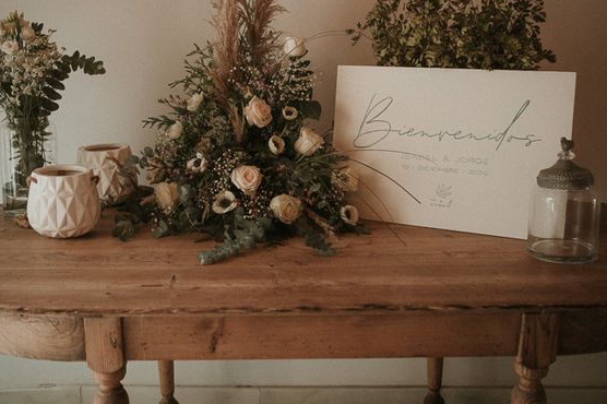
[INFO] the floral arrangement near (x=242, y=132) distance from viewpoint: 1.5 m.
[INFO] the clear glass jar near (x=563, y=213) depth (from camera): 1.4 m.
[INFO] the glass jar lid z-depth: 1.4 m.
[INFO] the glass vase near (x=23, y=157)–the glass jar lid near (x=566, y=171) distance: 1.0 m.
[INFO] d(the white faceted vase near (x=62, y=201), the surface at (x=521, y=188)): 0.8 m.
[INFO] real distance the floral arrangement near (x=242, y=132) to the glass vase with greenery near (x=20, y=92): 0.4 m.
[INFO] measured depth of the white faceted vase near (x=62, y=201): 1.4 m.
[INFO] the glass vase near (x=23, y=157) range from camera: 1.6 m.
